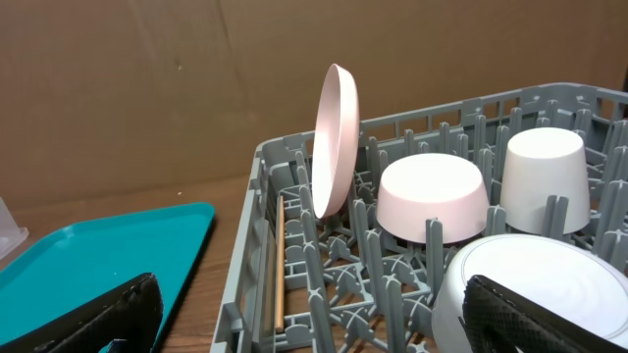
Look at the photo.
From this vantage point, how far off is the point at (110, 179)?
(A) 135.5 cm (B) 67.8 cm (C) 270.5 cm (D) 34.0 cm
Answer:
(B)
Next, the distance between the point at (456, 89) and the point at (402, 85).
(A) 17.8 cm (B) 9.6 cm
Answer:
(B)
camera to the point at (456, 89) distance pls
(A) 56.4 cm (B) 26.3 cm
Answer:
(A)
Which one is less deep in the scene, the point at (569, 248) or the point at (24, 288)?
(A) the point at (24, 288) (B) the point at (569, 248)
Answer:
(B)
